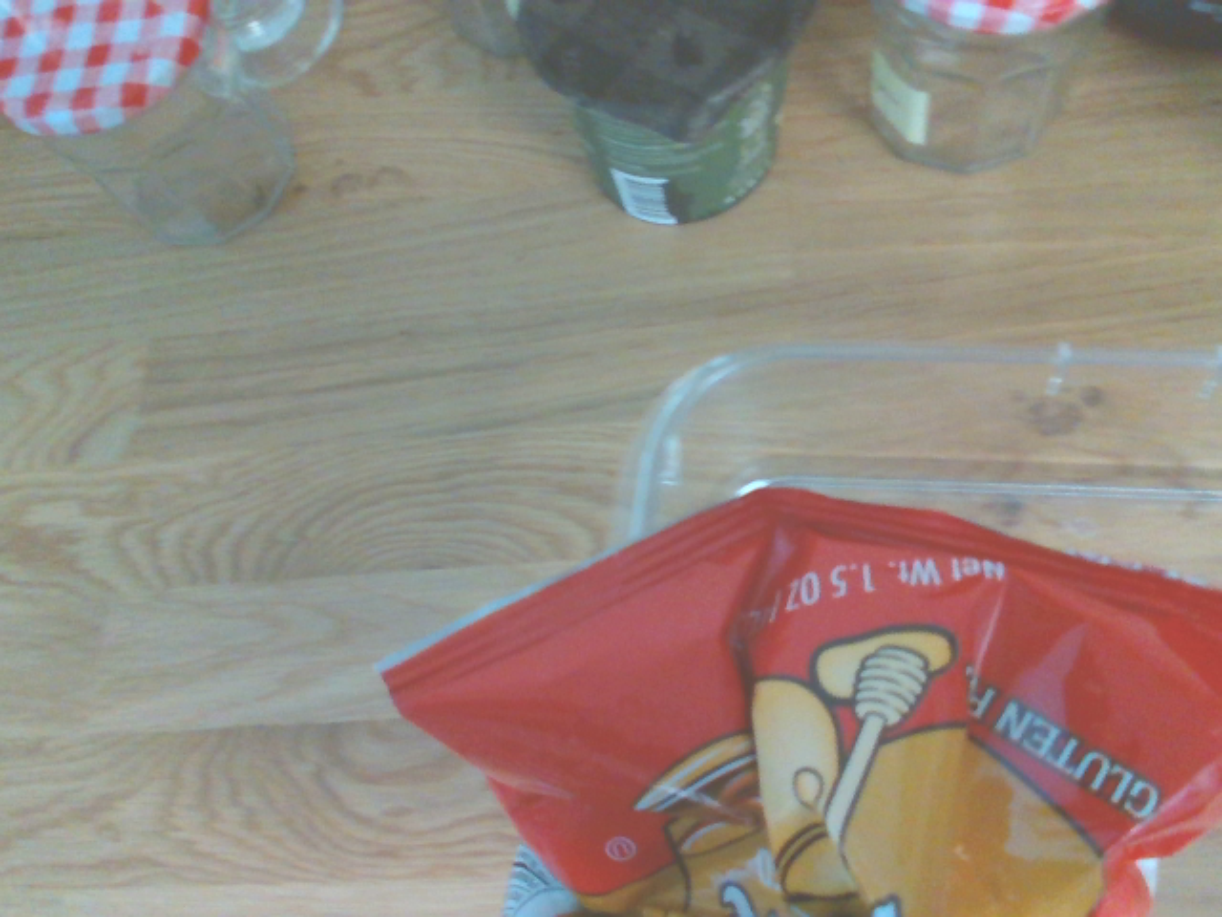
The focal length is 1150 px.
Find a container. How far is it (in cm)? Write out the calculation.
Pixel: (965, 96)
Edges: (872, 83), (1067, 91)
Span in the image = sqrt((1067 - 872)^2 + (91 - 83)^2) = 195 px
Physical span ≈ 6.4 cm
Depth = focal length * physical span / span in the image = 1150 * 6.4 / 195 = 37.7 cm
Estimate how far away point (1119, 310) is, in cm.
39.4
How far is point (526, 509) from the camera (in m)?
0.403
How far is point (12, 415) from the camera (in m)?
0.448
